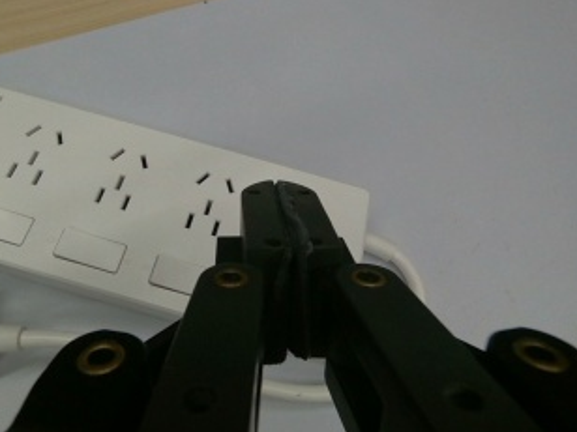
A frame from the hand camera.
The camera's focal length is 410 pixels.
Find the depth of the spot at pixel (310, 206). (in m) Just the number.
0.101

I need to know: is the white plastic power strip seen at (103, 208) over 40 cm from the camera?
no

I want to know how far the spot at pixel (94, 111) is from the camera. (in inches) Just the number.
8.9

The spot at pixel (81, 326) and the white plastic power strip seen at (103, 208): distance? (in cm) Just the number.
5.7

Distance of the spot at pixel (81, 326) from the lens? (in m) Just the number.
0.182

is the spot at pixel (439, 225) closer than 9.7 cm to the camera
no

